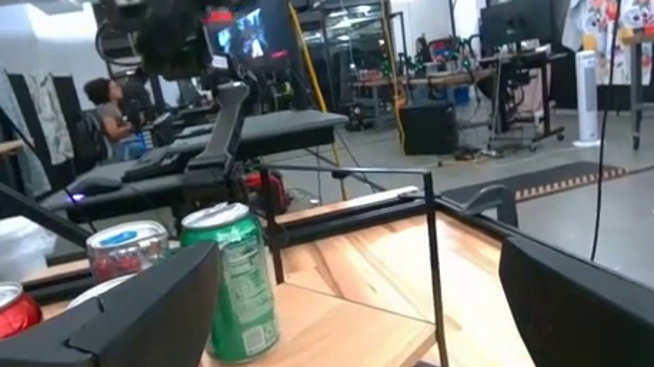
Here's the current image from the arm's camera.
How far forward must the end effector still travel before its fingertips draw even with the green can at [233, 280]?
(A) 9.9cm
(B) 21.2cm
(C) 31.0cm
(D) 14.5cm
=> (B)
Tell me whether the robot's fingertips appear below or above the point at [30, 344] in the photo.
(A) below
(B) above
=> (B)
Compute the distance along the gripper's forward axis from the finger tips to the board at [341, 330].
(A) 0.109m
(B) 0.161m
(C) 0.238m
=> (C)
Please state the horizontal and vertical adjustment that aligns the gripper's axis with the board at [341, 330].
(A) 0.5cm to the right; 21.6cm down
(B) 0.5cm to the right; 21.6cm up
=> (A)
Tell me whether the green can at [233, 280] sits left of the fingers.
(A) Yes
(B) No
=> (A)
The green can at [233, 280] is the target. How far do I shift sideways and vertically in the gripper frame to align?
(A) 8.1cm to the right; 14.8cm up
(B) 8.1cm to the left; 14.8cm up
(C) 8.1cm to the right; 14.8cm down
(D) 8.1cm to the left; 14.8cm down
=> (D)
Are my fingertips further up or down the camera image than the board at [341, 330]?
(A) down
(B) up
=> (B)
